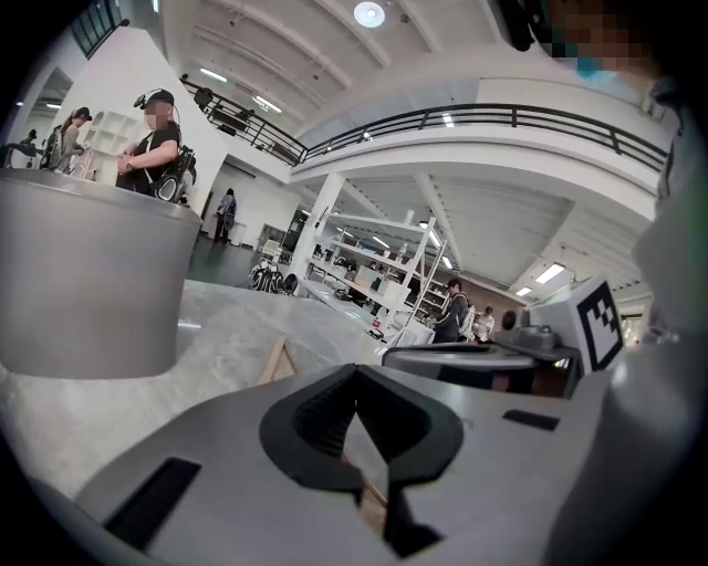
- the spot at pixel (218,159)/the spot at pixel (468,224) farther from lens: the spot at pixel (468,224)
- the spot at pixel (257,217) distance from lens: 15.7 ft
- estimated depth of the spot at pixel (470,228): 9.7 ft
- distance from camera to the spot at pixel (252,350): 1.0 ft
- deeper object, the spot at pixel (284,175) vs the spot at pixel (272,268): the spot at pixel (284,175)
